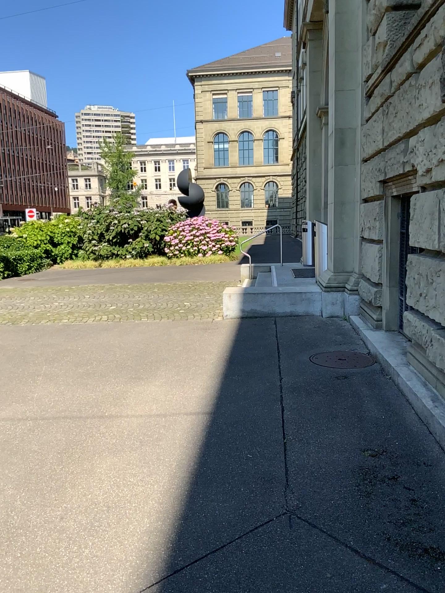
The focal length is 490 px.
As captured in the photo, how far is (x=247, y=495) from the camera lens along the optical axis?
271cm

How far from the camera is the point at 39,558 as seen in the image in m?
2.26

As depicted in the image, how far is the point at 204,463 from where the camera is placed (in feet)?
10.1

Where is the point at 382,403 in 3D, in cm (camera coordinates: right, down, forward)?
(125, 88, 385)

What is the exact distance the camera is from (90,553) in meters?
2.29

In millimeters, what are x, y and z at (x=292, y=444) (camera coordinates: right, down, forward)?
(467, 1025, 3266)

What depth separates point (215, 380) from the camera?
15.4 ft

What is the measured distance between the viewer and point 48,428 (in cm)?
369

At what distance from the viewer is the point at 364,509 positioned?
99.3 inches

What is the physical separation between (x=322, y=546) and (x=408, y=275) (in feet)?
8.87

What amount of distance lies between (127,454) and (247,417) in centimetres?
98

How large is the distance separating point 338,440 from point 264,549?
1.19m

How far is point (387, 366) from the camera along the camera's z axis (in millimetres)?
4504

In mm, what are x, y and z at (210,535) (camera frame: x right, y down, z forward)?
(-51, 1184, 2383)

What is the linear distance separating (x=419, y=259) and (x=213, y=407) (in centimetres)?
210

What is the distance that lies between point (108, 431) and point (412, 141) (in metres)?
3.40

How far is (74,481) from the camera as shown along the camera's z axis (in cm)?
290

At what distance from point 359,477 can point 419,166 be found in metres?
2.52
